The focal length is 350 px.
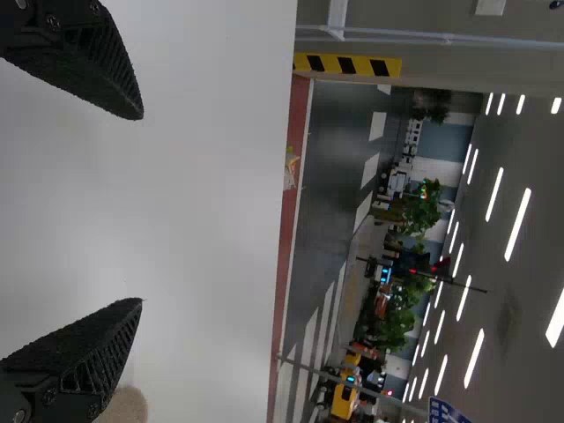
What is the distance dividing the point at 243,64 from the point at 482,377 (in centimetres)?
660.3

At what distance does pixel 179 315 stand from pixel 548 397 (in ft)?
14.989

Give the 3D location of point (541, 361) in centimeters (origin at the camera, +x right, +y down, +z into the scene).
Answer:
(288.0, 170.3, 379.5)

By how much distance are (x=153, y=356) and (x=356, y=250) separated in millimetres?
7241

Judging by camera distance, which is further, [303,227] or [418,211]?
[418,211]

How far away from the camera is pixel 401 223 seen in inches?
345.91

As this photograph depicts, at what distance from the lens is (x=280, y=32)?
0.460m

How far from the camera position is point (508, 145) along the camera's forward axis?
6.993 m

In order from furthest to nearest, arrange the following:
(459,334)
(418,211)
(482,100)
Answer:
1. (482,100)
2. (418,211)
3. (459,334)

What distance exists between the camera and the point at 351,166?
547.2 centimetres

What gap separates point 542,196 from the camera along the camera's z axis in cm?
482.5

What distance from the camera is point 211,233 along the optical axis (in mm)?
410

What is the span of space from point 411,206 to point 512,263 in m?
3.901

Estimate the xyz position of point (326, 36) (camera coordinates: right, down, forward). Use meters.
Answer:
(0.256, -0.975, 1.954)

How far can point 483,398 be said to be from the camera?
5167mm

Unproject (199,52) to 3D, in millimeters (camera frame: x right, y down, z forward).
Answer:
(-76, -145, 319)

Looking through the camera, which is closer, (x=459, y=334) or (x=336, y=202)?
(x=336, y=202)

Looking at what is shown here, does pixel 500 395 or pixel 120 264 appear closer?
pixel 120 264

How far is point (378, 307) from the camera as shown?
435.07 inches

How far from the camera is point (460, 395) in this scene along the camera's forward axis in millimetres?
6196

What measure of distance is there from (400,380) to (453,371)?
13.355 feet

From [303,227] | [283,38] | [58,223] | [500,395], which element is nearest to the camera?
[58,223]

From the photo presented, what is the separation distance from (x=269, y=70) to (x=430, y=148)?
42.475 ft
